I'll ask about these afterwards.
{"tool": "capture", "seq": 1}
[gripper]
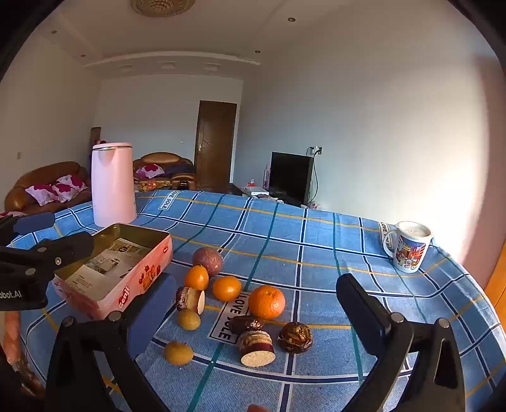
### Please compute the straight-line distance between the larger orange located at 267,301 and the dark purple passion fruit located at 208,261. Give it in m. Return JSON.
{"answer_m": 0.106}

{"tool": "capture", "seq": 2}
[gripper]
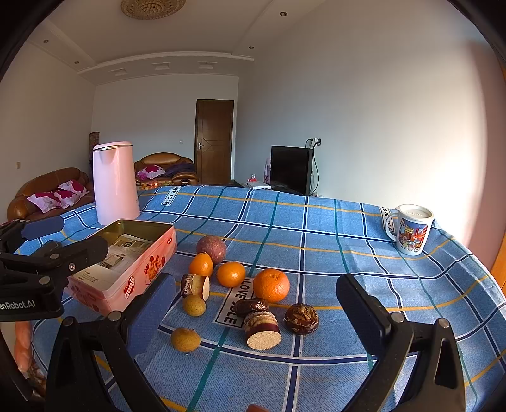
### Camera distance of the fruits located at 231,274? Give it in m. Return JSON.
{"answer_m": 0.247}

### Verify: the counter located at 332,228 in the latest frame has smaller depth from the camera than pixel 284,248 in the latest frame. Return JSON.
{"answer": false}

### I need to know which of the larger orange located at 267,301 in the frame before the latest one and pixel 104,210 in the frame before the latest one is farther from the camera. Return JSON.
{"answer": "pixel 104,210 in the frame before the latest one"}

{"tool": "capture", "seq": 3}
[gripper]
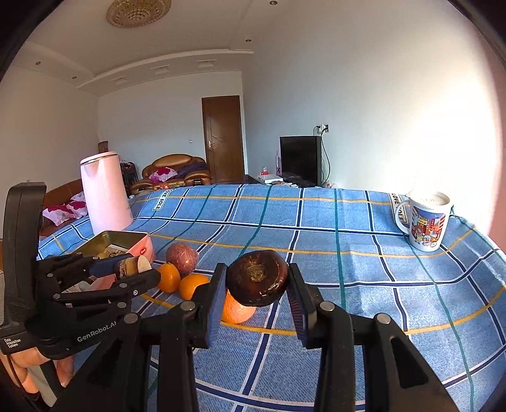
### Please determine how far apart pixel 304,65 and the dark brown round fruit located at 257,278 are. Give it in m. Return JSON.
{"answer_m": 2.223}

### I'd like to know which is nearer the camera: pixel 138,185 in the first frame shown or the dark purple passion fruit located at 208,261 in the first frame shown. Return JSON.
{"answer": "dark purple passion fruit located at 208,261 in the first frame shown"}

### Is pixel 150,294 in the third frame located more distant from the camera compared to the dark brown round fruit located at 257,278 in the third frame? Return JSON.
{"answer": true}

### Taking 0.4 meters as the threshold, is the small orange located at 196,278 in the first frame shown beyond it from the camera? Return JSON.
{"answer": false}

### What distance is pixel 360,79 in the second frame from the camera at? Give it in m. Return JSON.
{"answer_m": 1.036}

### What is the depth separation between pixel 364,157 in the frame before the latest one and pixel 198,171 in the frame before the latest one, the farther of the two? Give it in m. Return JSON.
{"answer_m": 3.062}

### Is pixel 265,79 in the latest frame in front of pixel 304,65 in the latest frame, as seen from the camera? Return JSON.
{"answer": false}

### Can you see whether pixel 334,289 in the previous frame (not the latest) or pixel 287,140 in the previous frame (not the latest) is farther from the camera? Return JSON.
{"answer": "pixel 287,140 in the previous frame (not the latest)"}

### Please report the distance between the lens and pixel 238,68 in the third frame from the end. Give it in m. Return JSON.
{"answer_m": 3.166}

